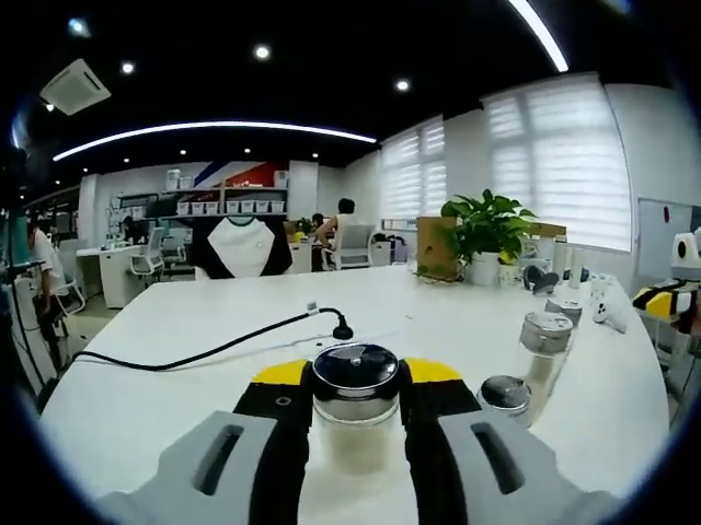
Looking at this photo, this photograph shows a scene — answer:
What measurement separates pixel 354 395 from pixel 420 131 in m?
3.911

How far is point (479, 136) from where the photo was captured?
7.386 feet

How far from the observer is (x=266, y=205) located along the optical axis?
446.7cm

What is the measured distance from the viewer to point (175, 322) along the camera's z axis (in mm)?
369

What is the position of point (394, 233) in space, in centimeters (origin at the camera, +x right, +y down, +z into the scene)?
(63.9, -45.6, 397.0)

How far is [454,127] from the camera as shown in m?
2.561

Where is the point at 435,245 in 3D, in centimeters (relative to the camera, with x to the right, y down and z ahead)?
(30.0, -5.5, 86.1)

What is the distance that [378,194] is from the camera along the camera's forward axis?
432.5 cm

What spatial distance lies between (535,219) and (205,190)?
215.56 inches

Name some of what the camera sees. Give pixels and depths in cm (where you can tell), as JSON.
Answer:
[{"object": "taller shaker", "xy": [544, 345], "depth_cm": 13.7}, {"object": "seasoning bottle", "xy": [355, 399], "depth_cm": 8.4}, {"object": "shorter shaker", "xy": [505, 396], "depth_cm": 11.3}, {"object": "black cable", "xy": [208, 350]}, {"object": "white table", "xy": [164, 328]}, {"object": "potted plant", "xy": [483, 232], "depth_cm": 74.1}]

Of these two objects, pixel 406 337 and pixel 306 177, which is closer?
pixel 406 337

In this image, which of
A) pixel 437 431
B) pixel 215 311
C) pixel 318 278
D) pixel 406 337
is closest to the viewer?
pixel 437 431

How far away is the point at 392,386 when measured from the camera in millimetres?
89

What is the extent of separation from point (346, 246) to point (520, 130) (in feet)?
8.051

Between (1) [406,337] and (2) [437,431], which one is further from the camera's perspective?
(1) [406,337]

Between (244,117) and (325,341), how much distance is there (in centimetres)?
411.2

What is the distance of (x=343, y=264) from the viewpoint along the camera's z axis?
8.781 feet

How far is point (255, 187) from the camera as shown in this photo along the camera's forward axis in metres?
4.358
